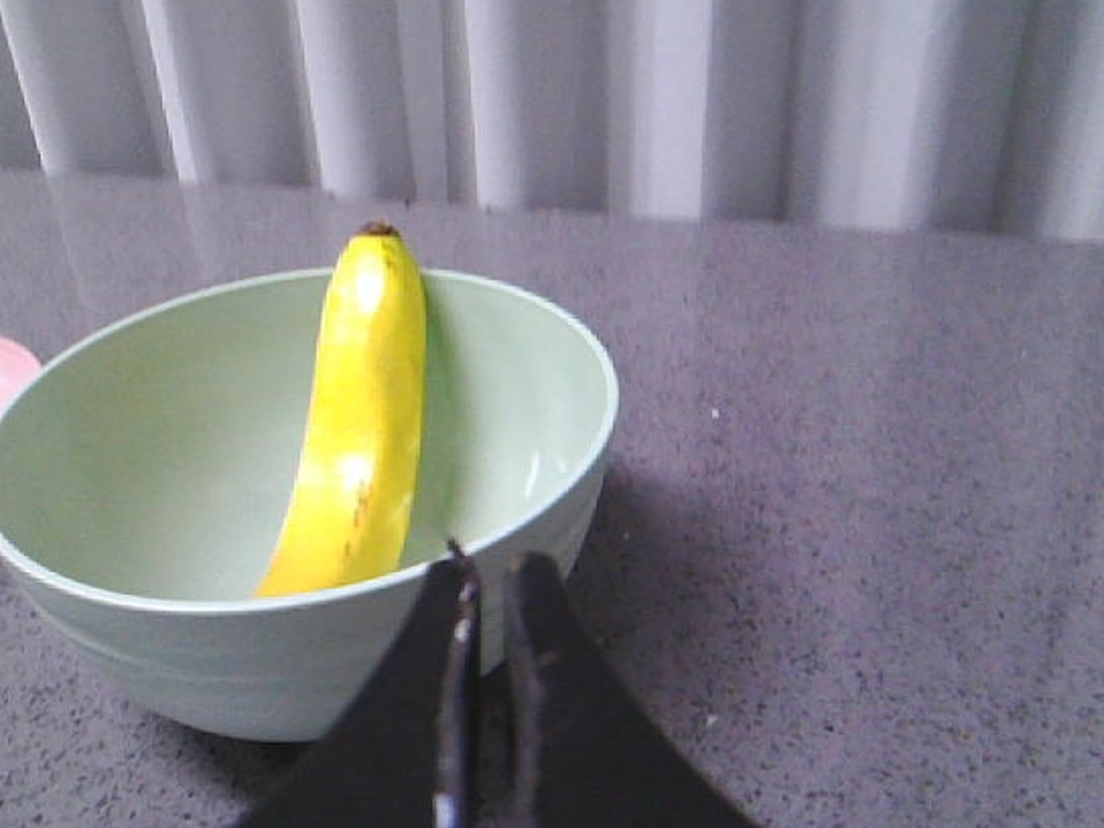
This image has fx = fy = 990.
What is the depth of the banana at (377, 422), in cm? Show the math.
Actual span: about 4.1 cm
Opposite edges: (309, 407), (420, 433)
Apparent span = sqrt((420 - 309)^2 + (433 - 407)^2) = 114 px
Distance = focal length * actual span / apparent span = 990 * 4.1 / 114 = 35.6 cm
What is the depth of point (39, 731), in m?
0.320
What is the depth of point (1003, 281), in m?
0.574
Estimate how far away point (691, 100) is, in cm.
66.3
